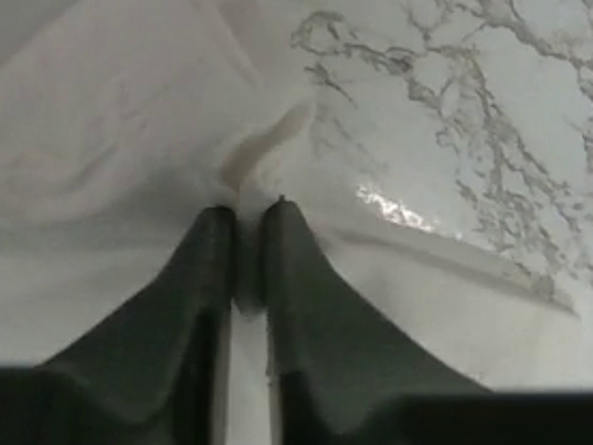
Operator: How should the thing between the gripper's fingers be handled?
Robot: Pinch a fold firmly and lift gently.
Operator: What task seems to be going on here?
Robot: The gripper seems to be picking up or folding a piece of white fabric.
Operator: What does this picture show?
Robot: Two dark gripper fingers are pinching a fold of thin white fabric over a white marble-patterned surface with grey veins.
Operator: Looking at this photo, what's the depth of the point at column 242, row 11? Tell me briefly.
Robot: The depth of the point at column 242, row 11 is 136 mm.
